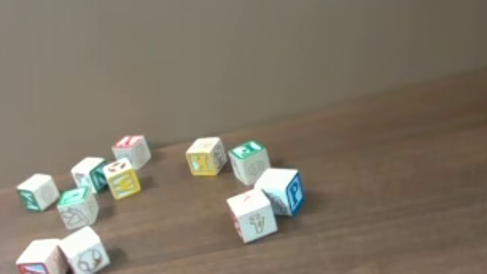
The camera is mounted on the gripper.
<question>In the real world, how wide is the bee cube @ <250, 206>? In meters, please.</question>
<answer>Somewhere near 0.031 meters.</answer>
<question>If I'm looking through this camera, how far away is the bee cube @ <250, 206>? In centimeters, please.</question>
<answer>Maybe 42.4 centimeters.</answer>
